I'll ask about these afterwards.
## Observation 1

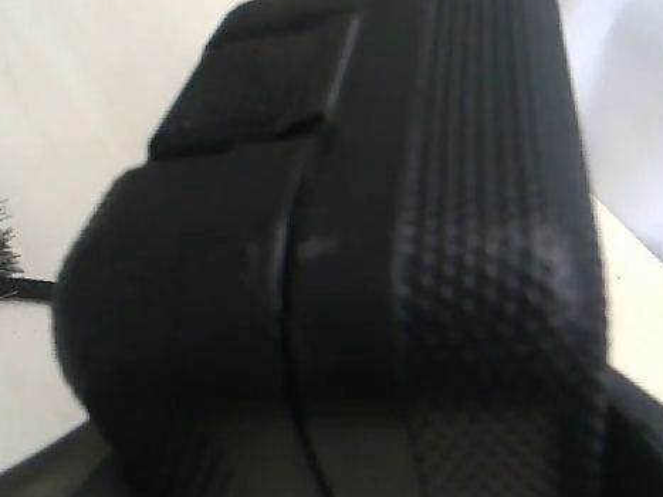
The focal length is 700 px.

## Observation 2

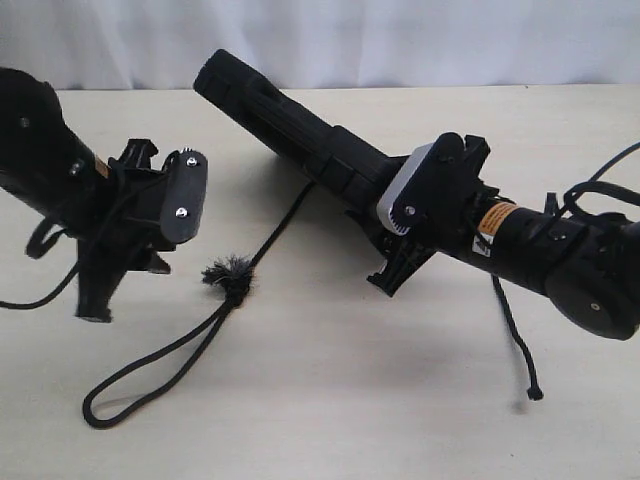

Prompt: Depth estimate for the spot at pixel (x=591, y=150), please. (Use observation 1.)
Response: roughly 507 mm

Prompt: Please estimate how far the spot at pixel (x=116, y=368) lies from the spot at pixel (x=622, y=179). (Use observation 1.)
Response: roughly 491 mm

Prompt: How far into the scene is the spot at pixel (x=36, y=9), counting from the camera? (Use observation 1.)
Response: roughly 376 mm

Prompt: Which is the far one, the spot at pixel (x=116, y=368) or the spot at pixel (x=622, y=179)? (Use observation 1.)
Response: the spot at pixel (x=622, y=179)

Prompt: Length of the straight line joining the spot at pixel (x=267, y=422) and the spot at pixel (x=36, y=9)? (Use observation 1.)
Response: roughly 370 mm

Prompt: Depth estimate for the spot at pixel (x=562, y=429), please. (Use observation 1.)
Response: roughly 67 mm

